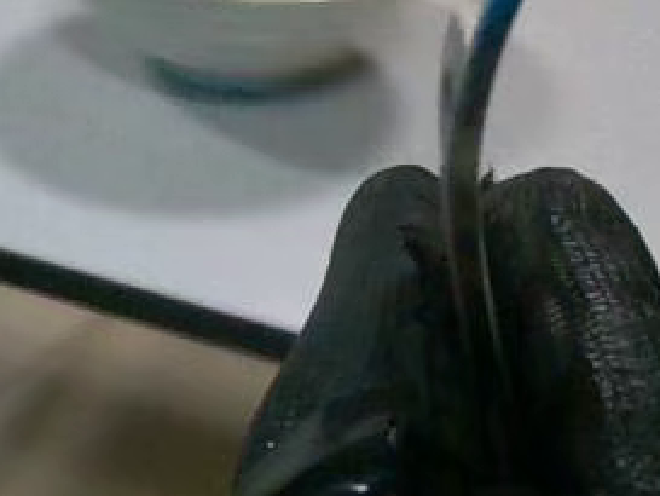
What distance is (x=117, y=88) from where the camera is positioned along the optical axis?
0.399 meters

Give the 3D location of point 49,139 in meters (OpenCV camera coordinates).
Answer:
(-0.105, -0.041, 0.372)

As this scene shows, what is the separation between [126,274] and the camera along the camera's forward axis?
1.050 feet

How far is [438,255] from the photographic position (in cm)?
7.7

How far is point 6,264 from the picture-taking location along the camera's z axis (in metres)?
0.323

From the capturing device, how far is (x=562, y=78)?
42.4 centimetres

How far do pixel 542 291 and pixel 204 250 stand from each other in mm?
263

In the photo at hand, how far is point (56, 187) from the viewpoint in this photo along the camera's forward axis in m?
0.352

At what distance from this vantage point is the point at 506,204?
0.265ft

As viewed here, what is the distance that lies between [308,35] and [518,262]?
298 millimetres

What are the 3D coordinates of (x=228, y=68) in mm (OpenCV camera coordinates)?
(-39, -68, 371)

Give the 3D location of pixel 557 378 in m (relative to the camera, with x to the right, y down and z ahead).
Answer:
(0.016, 0.009, 0.068)

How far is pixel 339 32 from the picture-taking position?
37.0 cm

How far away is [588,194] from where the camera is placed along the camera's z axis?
0.262 ft
